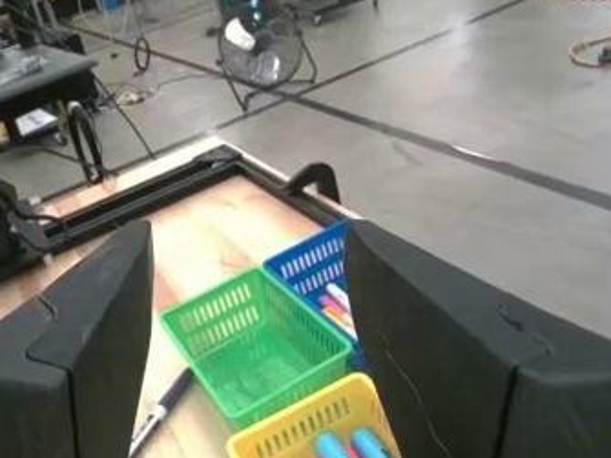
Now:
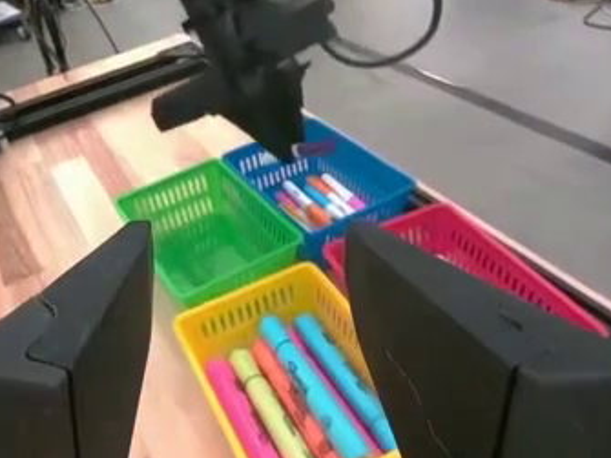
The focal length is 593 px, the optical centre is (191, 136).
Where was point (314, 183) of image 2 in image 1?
hidden
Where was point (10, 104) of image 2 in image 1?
[52, 221]
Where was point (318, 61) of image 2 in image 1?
[349, 148]
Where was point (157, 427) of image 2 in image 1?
out of view
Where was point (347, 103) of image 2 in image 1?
[383, 186]
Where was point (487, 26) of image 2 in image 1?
[520, 98]
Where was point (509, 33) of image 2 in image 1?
[543, 103]
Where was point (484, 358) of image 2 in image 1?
on the gripper
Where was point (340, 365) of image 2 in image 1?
out of view
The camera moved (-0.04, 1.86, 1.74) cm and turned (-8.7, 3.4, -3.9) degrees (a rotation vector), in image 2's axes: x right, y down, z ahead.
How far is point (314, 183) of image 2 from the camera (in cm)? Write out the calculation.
Match in image 1: hidden, so can't triangulate
Depth by eye ≈ 58.2 cm
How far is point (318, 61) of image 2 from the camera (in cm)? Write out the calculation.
Match in image 1: (349, 148)
Lens distortion: small
Without the rotation = (349, 148) rotated by (8.7, -3.4, 3.9) degrees = (315, 68)
Disparity in y = 68 - 61 = 7 px, too small to triangulate
Depth by eye ≈ 280.1 cm
